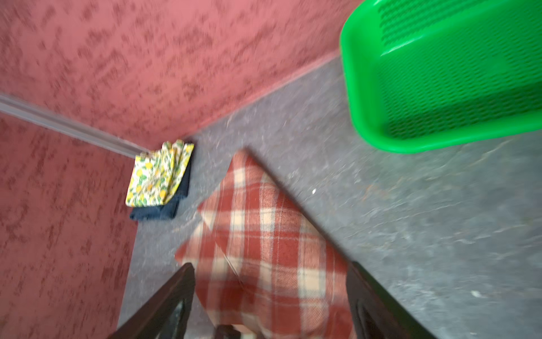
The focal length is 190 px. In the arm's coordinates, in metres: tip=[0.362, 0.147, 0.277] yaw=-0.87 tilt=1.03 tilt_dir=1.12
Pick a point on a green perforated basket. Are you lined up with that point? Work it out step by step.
Green perforated basket: pixel (443, 61)
Going straight down, the gripper lands at: (361, 262)
Error right in the picture ≈ 0.182 m
Error up in the picture ≈ 0.276 m
Picture right, in the arm's axes = (cos(yaw), sin(yaw)) = (cos(-0.87), sin(-0.87)) = (0.645, -0.764)
Picture up, in the arm's axes = (-sin(yaw), cos(yaw)) = (0.764, 0.645)
Move = error right × picture right + error up × picture up = 0.182 × (0.645, -0.764) + 0.276 × (0.764, 0.645) = (0.328, 0.039) m
New position = tip + move = (0.362, 0.147) + (0.328, 0.039) = (0.690, 0.186) m
Length of the move = √(0.328² + 0.039²) = 0.330 m
Lined up (within 0.02 m)? 0.330 ≥ 0.02, so no
